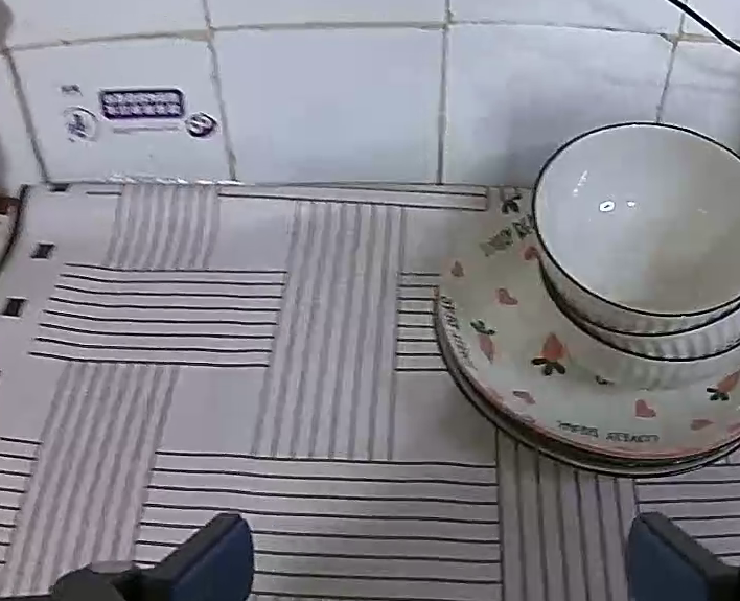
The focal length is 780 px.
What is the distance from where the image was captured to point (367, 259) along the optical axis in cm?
49.9

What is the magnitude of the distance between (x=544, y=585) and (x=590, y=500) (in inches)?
2.14

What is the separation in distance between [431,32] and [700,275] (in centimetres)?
23.3

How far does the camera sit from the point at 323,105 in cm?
51.5

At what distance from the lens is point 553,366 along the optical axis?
407mm

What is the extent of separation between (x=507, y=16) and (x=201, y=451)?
0.315m

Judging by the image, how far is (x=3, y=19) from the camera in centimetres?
46.7

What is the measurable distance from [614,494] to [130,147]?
401 mm

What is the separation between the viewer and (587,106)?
50.4 centimetres

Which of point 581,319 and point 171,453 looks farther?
point 171,453

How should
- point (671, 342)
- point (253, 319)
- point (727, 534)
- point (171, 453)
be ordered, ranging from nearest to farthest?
point (671, 342) → point (727, 534) → point (171, 453) → point (253, 319)

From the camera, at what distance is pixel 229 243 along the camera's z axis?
1.691 ft

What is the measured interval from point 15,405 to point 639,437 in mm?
348

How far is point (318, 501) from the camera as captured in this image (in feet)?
1.254

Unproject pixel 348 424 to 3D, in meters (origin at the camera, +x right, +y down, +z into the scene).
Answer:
(-0.012, 0.066, 0.414)

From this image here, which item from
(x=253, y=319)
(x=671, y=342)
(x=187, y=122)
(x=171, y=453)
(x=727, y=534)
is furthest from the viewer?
(x=187, y=122)

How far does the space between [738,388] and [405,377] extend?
0.183m

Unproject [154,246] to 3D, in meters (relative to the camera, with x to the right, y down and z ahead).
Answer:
(-0.146, -0.038, 0.516)

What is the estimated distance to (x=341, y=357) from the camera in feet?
1.462

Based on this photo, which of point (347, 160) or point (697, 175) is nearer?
point (697, 175)

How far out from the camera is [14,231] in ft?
1.731

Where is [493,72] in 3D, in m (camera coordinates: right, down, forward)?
(0.079, -0.149, 0.490)

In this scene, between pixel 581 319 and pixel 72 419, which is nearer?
pixel 581 319
